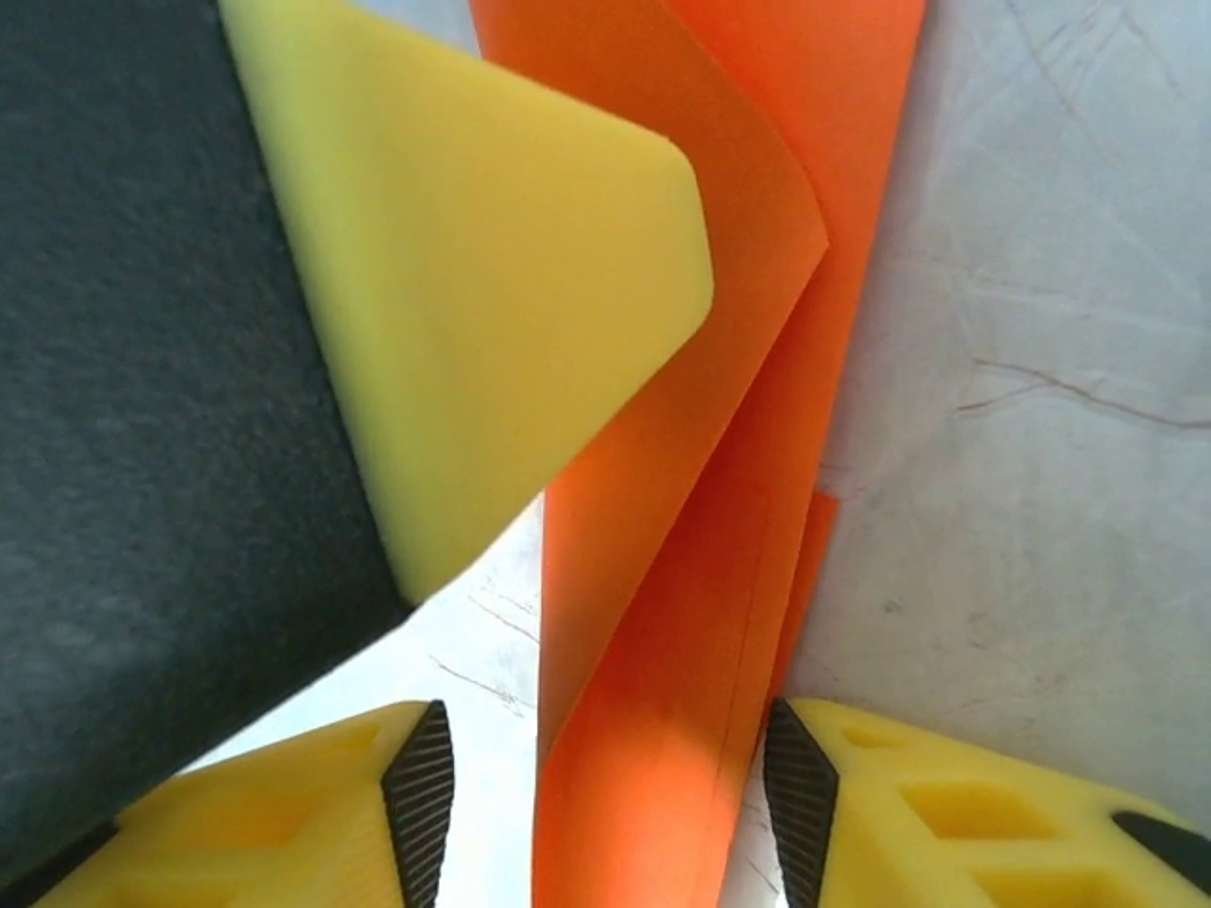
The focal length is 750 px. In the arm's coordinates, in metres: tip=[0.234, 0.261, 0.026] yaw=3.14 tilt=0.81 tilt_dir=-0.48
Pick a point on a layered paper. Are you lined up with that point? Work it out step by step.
Layered paper: at (740, 473)
Going straight down, the gripper lands at: (682, 697)
Error right in the image ≈ 0.009 m
Error up in the image ≈ 0.033 m
Image right, in the arm's axes = (cos(yaw), sin(yaw)) = (cos(3.14), sin(3.14)) = (-1.000, 0.002)
Image up, in the arm's axes = (-sin(yaw), cos(yaw)) = (-0.002, -1.000)
Move = error right × image right + error up × image up = 0.009 × (-1.000, 0.002) + 0.033 × (-0.002, -1.000) = (-0.009, -0.033) m
Goal = tip + move = (0.234, 0.261) + (-0.009, -0.033) = (0.225, 0.228) m
Length of the move = √((-0.009)² + (-0.033)²) = 0.034 m
Lined up (within 0.02 m)? 0.034 ≥ 0.02, so no
